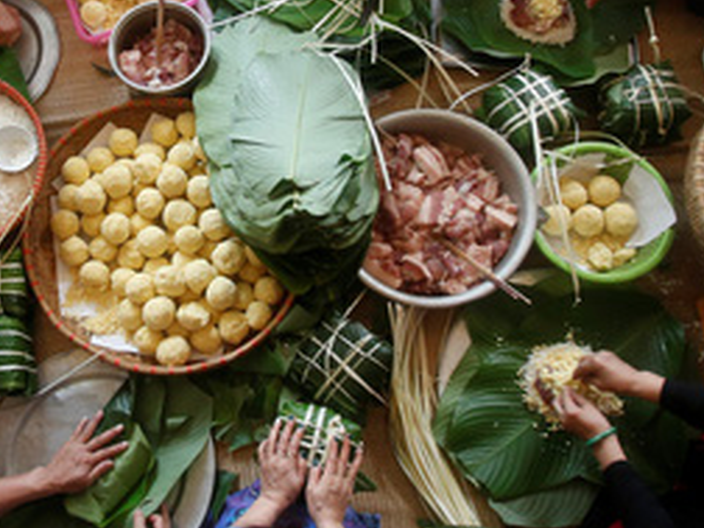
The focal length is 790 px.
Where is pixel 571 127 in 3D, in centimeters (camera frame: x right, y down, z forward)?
(59, -39, 232)

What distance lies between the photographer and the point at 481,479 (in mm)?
2182

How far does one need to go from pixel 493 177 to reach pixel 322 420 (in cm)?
79

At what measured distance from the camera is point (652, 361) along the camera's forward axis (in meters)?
2.28

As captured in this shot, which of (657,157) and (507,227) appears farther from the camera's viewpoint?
(657,157)

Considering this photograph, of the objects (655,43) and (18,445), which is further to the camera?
(655,43)

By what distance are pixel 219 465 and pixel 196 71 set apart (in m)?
1.10

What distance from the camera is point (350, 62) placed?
7.98 ft

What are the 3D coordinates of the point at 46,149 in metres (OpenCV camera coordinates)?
(-0.89, -0.33, 2.14)

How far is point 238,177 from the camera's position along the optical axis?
1.92 meters

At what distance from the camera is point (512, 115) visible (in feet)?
7.51

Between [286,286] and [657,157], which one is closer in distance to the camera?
[286,286]

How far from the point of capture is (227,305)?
2.08 metres

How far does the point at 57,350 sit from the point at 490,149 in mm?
1372

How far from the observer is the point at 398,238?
7.08 ft

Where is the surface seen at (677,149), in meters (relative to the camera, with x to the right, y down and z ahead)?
(0.96, -0.36, 2.60)

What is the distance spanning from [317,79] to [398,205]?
403mm

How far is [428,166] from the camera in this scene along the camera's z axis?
2.21m

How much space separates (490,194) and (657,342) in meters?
0.58

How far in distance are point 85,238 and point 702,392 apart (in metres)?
1.58

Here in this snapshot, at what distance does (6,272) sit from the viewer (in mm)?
2087
